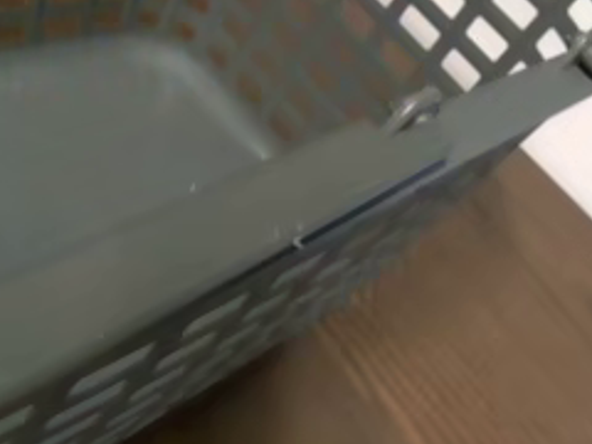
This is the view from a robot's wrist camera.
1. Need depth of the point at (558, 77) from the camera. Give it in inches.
I'd say 8.9 inches.
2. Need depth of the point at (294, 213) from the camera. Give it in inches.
I'd say 5.7 inches.
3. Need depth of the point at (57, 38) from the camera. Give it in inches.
I'd say 19.4 inches.
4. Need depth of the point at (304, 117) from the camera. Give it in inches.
I'd say 19.6 inches.
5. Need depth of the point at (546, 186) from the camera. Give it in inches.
I'd say 28.2 inches.
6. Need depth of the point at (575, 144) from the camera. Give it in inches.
I'd say 28.2 inches.
